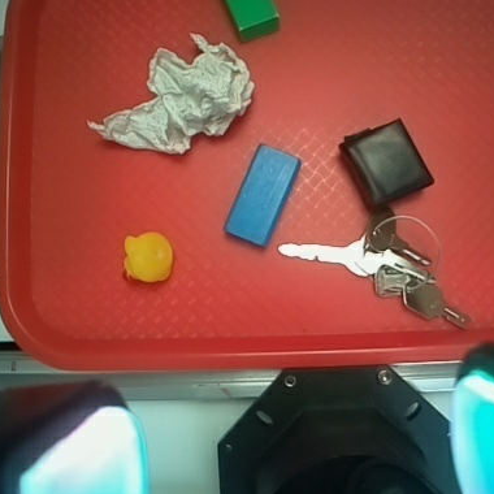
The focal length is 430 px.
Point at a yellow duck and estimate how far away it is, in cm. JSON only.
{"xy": [148, 263], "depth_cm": 29.2}
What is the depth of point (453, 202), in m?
0.31
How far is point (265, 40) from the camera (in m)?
0.32
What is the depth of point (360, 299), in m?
0.30
